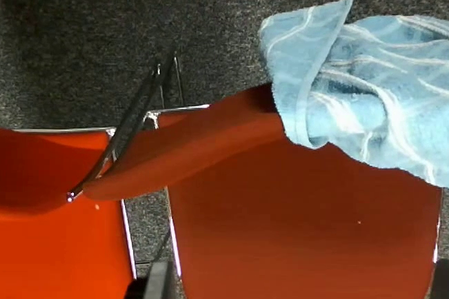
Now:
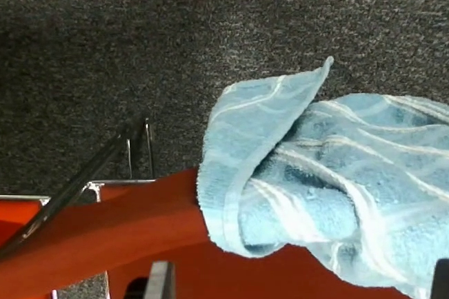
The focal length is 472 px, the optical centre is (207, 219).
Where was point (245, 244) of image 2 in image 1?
[309, 137]
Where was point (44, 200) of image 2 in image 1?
[110, 130]
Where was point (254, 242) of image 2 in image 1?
[315, 134]
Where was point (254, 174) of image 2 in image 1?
[311, 88]
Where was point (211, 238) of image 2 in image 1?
[286, 133]
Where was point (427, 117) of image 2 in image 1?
[433, 33]
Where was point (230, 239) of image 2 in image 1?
[300, 133]
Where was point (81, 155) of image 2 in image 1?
[116, 91]
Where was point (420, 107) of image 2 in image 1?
[427, 25]
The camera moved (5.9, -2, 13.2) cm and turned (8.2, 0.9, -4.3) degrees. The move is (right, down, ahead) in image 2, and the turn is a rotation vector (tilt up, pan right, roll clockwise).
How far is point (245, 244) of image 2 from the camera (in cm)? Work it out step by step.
In image 1: (309, 137)
Lens distortion: small
Without the rotation = (309, 137) rotated by (-8.2, -0.9, 4.3) degrees = (303, 213)
Disparity in x = 303 - 245 = 58 px
Pixels from centre = 303 - 207 = 96 px
Depth = (focal length * move right - pixels from centre * move ahead) / disparity = (472 * 5.9 - 96 * 13.2) / 58 = (2784.8 - 1267.2) / 58 = 1517.6 / 58 = 26.2 cm
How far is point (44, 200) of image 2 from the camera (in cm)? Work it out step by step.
In image 1: (110, 130)
Lens distortion: small
Without the rotation = (110, 130) rotated by (-8.2, -0.9, 4.3) degrees = (108, 191)
Disparity in x = 108 - 44 = 64 px
Pixels from centre = 108 - 207 = -99 px
Depth = (focal length * move right - pixels from centre * move ahead) / disparity = (472 * 5.9 - (-99) * 13.2) / 64 = (2784.8 - (-1306.8)) / 64 = 4091.6 / 64 = 63.9 cm
